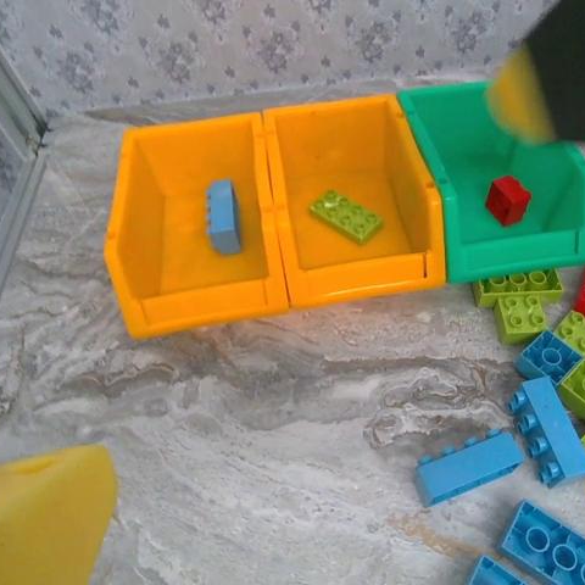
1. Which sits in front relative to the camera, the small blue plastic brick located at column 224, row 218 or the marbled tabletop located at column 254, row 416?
the marbled tabletop
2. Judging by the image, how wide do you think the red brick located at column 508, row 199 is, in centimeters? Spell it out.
four centimetres
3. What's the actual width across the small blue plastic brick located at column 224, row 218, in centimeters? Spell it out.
three centimetres
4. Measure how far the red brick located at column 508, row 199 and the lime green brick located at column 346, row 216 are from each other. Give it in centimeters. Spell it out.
fourteen centimetres
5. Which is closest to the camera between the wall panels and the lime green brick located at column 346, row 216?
the lime green brick
